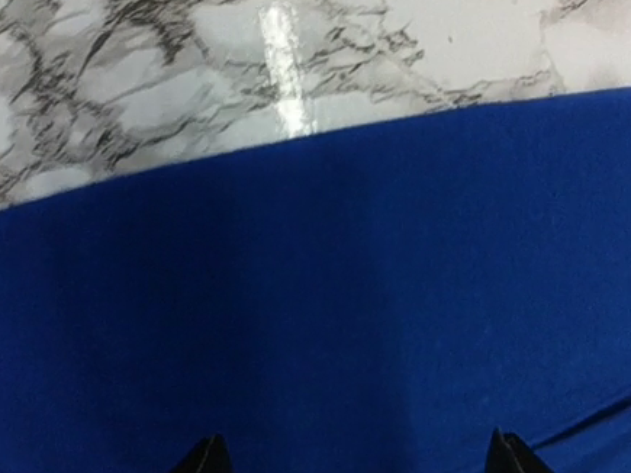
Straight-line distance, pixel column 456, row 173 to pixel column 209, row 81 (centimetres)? 7.6 centimetres or so.
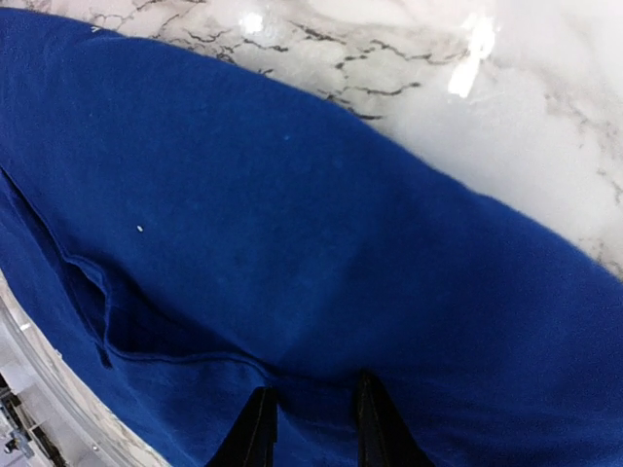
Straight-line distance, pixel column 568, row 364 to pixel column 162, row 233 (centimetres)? 13.2 centimetres or so.
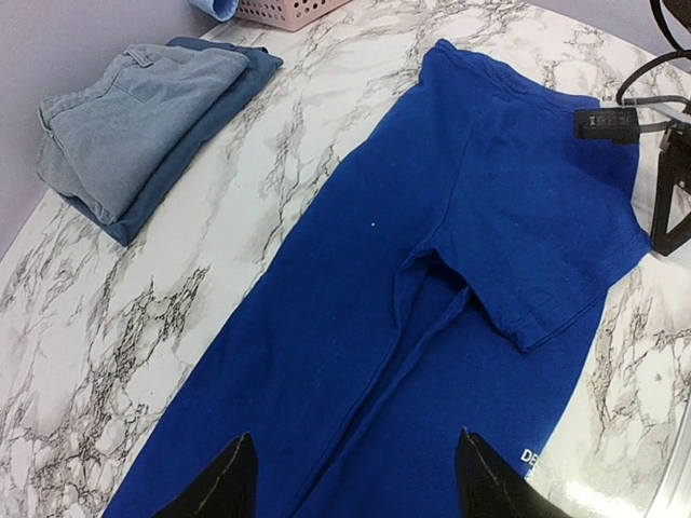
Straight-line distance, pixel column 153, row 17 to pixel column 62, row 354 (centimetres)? 46.7 centimetres or so.
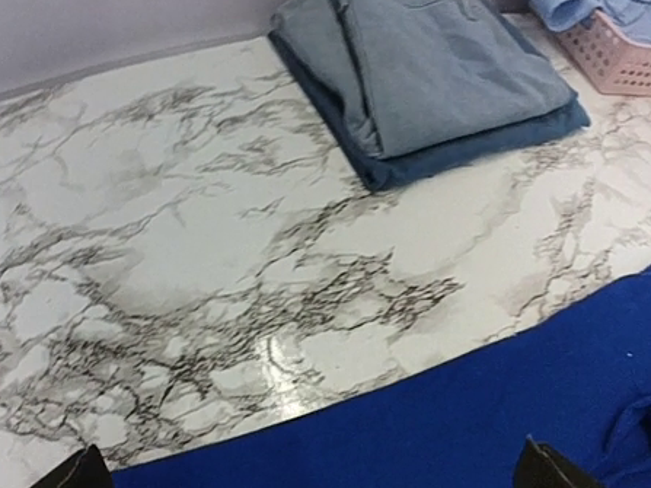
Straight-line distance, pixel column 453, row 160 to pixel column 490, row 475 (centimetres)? 24.5 centimetres or so.
